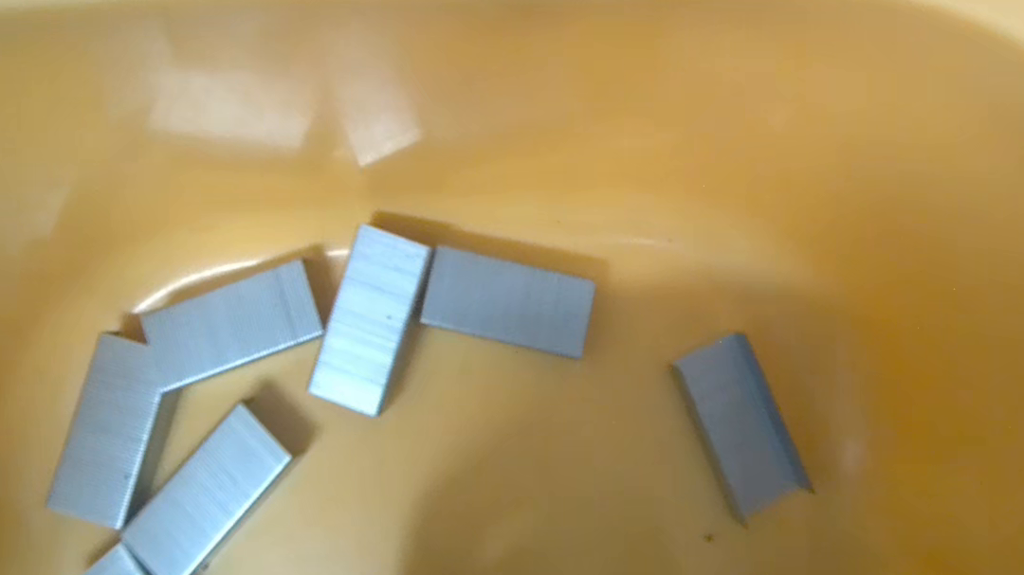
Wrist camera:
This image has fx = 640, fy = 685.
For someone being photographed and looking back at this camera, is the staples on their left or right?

right

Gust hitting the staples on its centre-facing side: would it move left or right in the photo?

left

